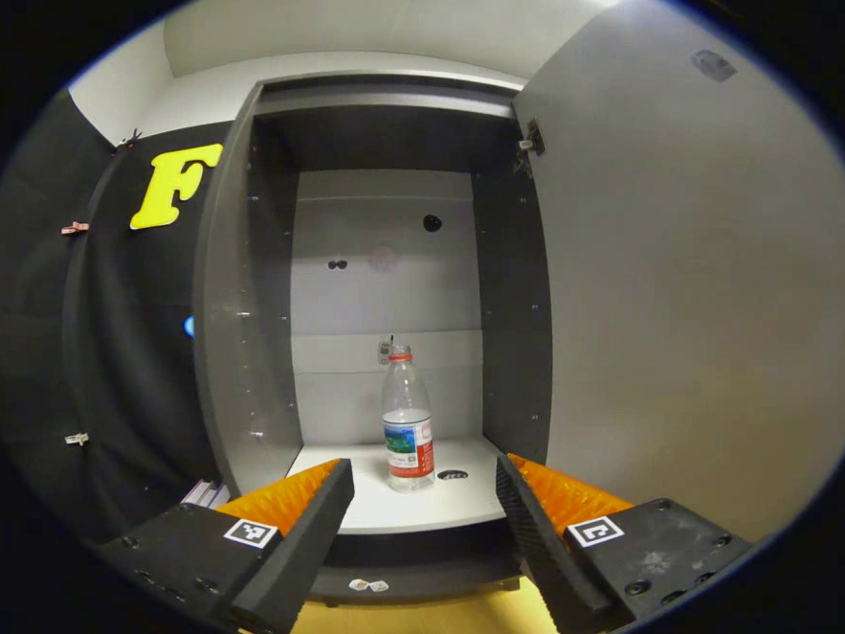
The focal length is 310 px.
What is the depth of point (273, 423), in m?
0.375
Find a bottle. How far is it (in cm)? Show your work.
Pixel: (406, 399)
Edge pixels: (382, 415), (430, 413)
Apparent size = sqrt((430 - 382)^2 + (415 - 413)^2) = 48 px
Real size: about 6.0 cm
Depth = focal length * real size / apparent size = 310 * 6.0 / 48 = 38.8 cm
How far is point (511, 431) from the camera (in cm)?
43.3
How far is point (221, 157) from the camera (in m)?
0.235
